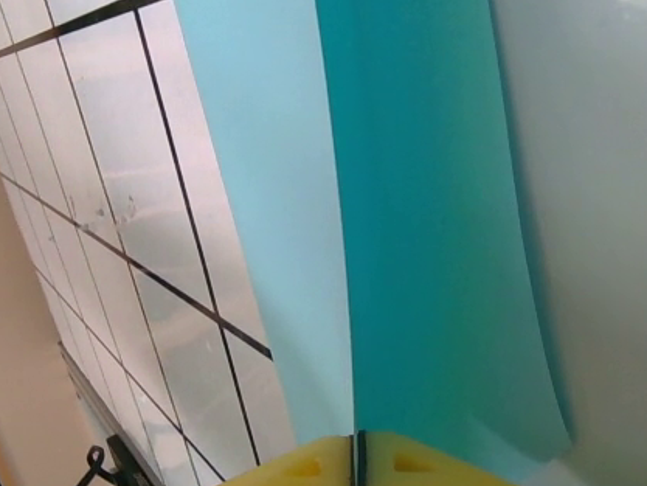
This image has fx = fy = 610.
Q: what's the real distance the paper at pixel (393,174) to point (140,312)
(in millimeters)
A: Approx. 241 mm
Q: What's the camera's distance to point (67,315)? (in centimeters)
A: Approx. 55.8 cm
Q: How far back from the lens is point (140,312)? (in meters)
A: Approx. 0.302 m
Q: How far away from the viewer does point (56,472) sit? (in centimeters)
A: Approx. 75.1 cm
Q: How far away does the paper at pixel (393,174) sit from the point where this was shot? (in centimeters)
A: Approx. 8.6 cm
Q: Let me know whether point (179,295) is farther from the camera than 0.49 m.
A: No
